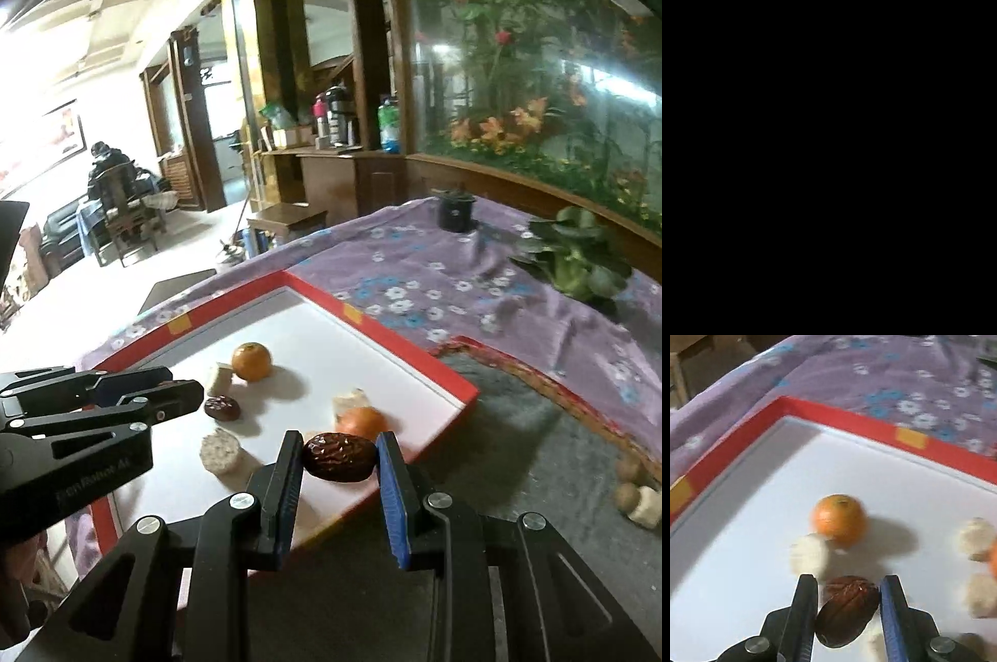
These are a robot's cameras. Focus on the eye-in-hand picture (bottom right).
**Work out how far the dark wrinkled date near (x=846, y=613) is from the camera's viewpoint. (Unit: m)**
Roughly 0.110 meters from the viewpoint.

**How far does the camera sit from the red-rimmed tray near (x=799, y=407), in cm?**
It's about 28.6 centimeters away.

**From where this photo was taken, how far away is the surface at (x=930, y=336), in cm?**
Roughly 46.8 centimeters from the viewpoint.

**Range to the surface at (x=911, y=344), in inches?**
17.5 inches or so.

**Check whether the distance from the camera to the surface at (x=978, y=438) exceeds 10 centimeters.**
yes

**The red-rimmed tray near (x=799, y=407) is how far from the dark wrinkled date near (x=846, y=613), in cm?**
Estimated: 21.8 centimeters.

